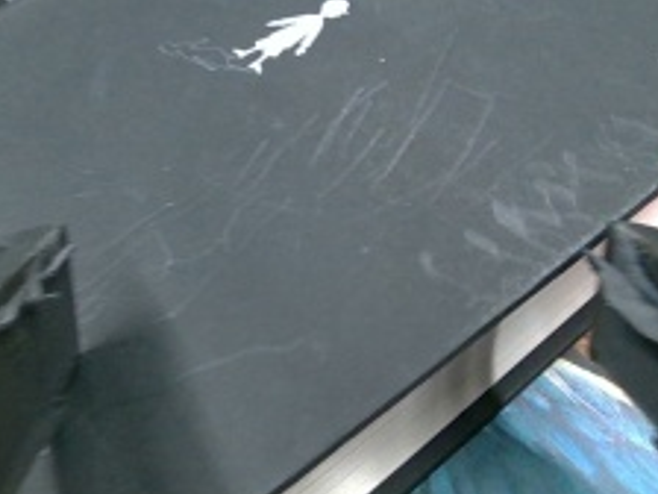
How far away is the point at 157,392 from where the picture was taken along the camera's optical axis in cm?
8.8

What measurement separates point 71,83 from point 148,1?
32 mm

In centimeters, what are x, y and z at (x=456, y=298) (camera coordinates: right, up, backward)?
(2.0, -0.8, -10.3)

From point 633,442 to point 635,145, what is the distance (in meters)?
0.052

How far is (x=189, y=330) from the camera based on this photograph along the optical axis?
93 millimetres

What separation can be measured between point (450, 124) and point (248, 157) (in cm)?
3.9

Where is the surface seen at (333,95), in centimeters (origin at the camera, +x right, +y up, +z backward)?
(0.1, 3.1, -12.9)

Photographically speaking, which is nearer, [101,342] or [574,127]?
[101,342]

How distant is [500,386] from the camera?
0.414 feet

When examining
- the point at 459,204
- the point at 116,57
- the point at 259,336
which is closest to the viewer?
the point at 259,336

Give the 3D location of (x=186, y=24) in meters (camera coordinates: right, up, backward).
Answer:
(-0.033, 0.051, -0.142)

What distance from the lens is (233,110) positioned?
0.130m

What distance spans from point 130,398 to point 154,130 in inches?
2.11

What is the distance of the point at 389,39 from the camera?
135 millimetres

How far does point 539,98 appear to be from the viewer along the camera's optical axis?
0.401 ft

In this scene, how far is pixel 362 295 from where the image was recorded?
105mm

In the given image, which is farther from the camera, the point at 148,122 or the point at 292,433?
the point at 148,122

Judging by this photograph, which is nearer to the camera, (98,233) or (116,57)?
(98,233)

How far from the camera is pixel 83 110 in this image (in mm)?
128

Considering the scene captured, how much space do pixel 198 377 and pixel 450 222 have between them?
5.0 centimetres

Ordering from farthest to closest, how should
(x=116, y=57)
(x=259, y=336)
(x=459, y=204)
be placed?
(x=116, y=57), (x=459, y=204), (x=259, y=336)

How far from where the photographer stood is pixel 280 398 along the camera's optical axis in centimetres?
9.7

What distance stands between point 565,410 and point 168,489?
2.95 inches
